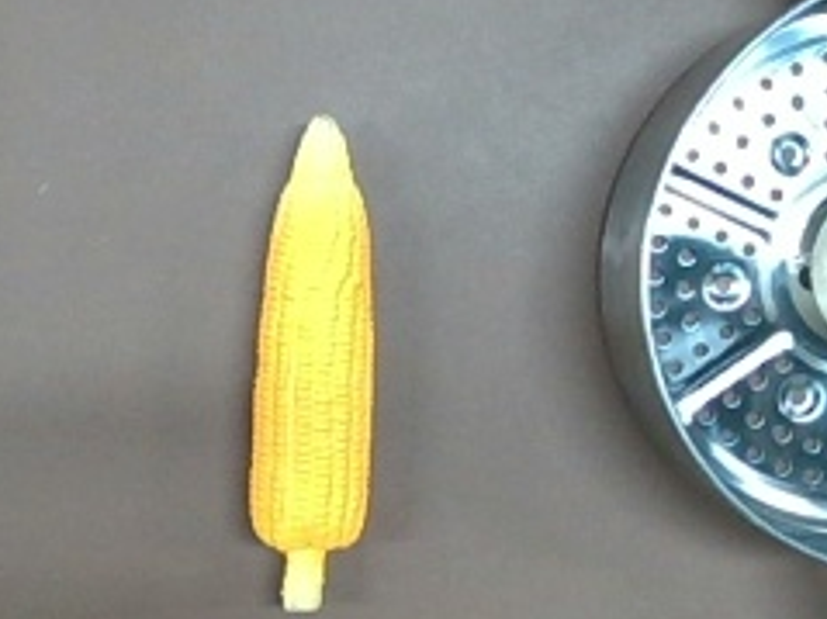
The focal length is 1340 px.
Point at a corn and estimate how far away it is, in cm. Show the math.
Location: (316, 368)
Endpoints: (303, 611), (325, 120)
Size in the image = √((325 - 303)² + (611 - 120)²) = 491 px
True size ≈ 20.6 cm
Depth = focal length · true size / size in the image = 1340 · 20.6 / 491 = 56.2 cm
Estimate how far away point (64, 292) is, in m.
0.584
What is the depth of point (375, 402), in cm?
59.2
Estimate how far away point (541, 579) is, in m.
0.605
